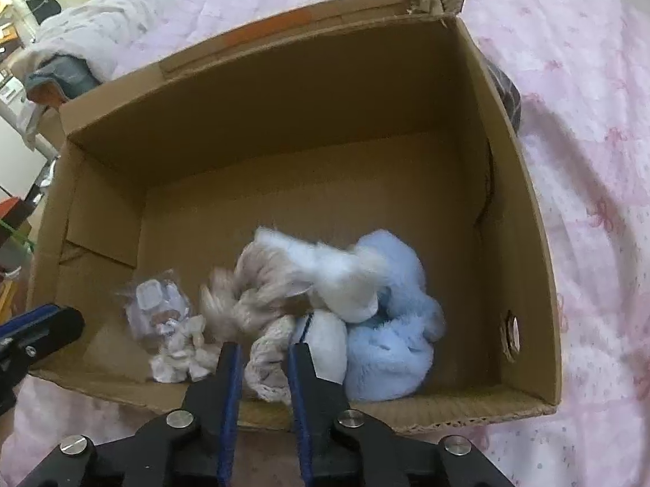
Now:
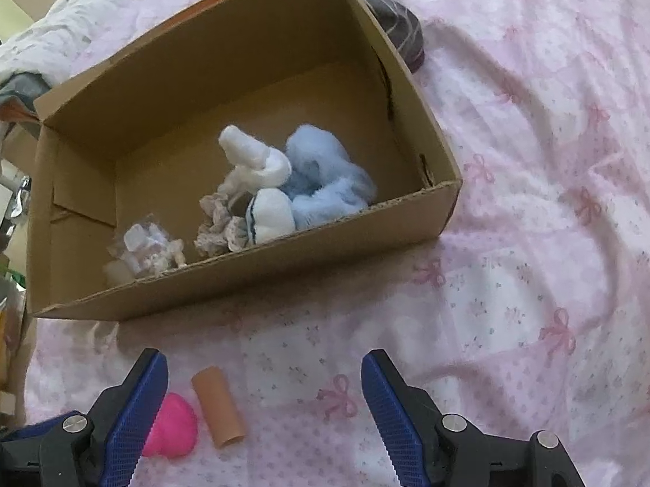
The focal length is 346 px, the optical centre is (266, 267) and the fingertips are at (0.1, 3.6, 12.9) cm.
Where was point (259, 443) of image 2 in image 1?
out of view
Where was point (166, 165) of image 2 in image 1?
[201, 212]
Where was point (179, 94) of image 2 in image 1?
[232, 134]
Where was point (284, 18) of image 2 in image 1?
[380, 71]
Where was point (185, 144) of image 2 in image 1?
[230, 192]
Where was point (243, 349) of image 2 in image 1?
[254, 464]
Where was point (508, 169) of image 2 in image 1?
[583, 314]
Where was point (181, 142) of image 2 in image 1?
[226, 187]
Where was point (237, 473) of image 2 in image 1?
out of view
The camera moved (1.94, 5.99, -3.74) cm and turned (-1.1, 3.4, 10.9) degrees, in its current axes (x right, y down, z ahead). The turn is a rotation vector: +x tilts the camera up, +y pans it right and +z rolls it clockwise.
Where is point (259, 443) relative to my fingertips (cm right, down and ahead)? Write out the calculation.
Match in image 1: out of view, so can't triangulate
Depth by eye ≈ 19.1 cm
Right of the camera ≈ -0.4 cm
Down from the camera ≈ 10.7 cm
Offset = (right, down, depth) - fingertips = (-0.4, 10.7, 19.1) - (0.1, 3.6, 12.9) = (-0.5, 7.1, 6.2) cm
If I closed now, would that point be between the fingertips? no
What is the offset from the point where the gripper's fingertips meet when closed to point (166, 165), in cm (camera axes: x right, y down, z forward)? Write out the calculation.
Match in image 1: (201, 212)
Lens distortion: too large to triangulate
Depth by eye ≈ 31.3 cm
Right of the camera ≈ -9.7 cm
Down from the camera ≈ -9.9 cm
Offset = (right, down, depth) - fingertips = (-9.7, -9.9, 31.3) - (0.1, 3.6, 12.9) = (-9.8, -13.5, 18.4) cm
If I closed now, would that point be between the fingertips? no
